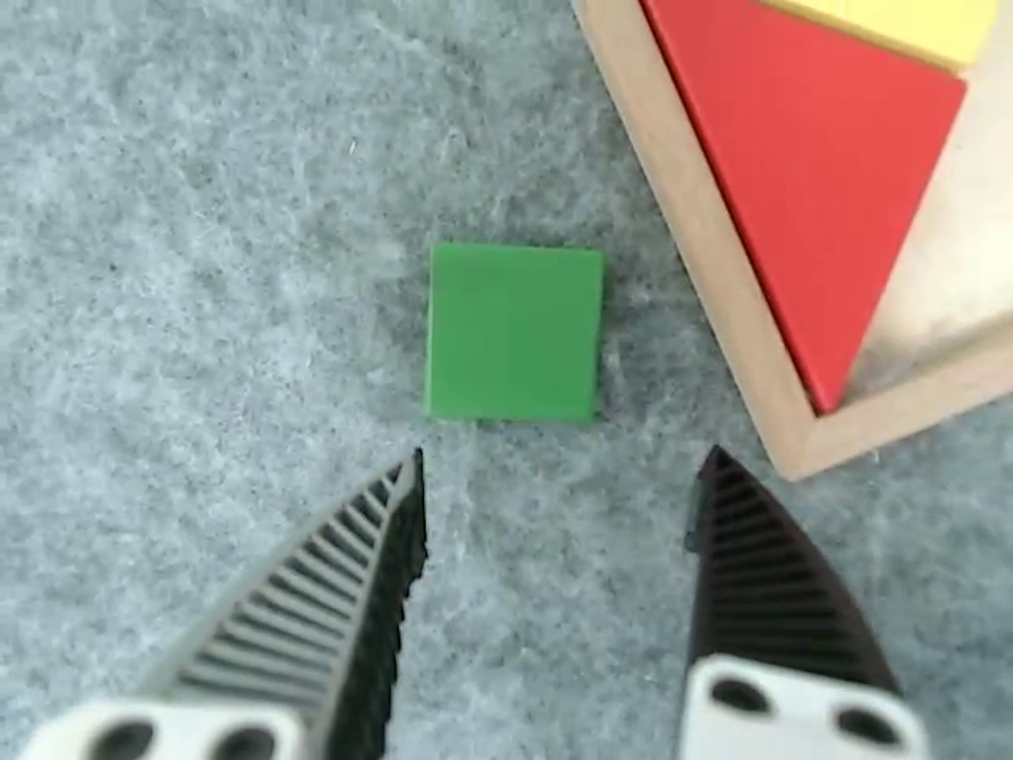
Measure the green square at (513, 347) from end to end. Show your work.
True span: about 3.3 cm
Endpoints: (511, 421), (518, 245)
Span in the image = sqrt((518 - 511)^2 + (421 - 245)^2) = 176 px
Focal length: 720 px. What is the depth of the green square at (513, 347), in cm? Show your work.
Depth = focal length * true span / span in the image = 720 * 3.3 / 176 = 13.5 cm
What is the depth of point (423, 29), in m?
0.14
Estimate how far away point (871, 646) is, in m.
0.08
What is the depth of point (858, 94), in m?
0.13
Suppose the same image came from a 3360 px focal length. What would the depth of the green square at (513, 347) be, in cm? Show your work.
Depth = focal length * true span / span in the image = 3360 * 3.3 / 176 = 63.0 cm
